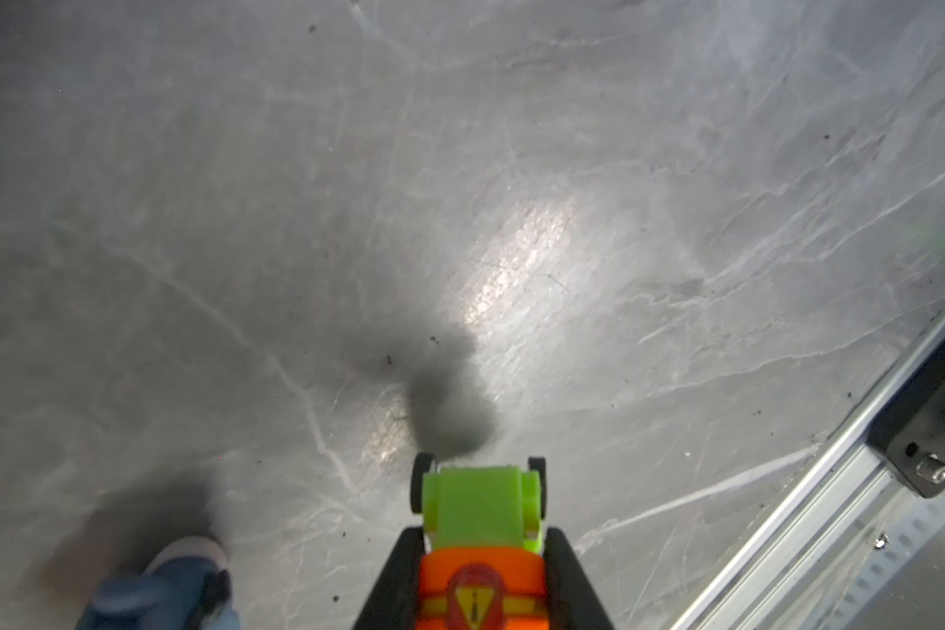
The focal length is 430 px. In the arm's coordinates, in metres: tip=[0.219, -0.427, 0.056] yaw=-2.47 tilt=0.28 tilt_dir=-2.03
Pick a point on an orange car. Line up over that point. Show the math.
Orange car: pixel (483, 601)
Spot straight below the gripper: (478, 556)
Error right in the picture ≈ -0.003 m
Error up in the picture ≈ 0.009 m, ignoring height (the point only appears below the landing spot because of the viewpoint)
Picture right, in the arm's axes = (cos(yaw), sin(yaw)) = (cos(-2.47), sin(-2.47)) = (-0.783, -0.622)
Picture up, in the arm's axes = (-sin(yaw), cos(yaw)) = (0.622, -0.783)
Move = error right × picture right + error up × picture up = -0.003 × (-0.783, -0.622) + 0.009 × (0.622, -0.783) = (0.008, -0.005) m
Target = tip + move = (0.219, -0.427) + (0.008, -0.005) = (0.227, -0.432) m
Distance to move = √(0.008² + (-0.005)²) = 0.009 m
Lined up before the move (within 0.02 m)? 0.009 < 0.02, so yes
